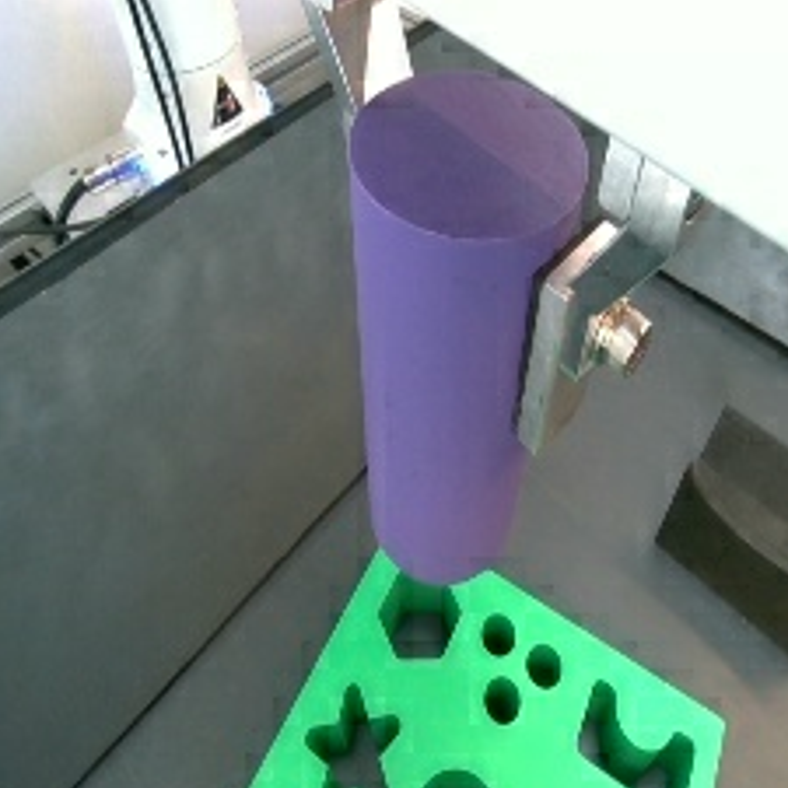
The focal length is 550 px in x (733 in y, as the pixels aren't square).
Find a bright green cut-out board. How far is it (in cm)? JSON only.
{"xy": [478, 698], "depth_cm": 33.3}
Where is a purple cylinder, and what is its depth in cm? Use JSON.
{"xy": [464, 183], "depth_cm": 12.3}
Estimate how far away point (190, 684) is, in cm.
39.0
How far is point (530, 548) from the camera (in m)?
0.437
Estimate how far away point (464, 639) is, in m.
0.350
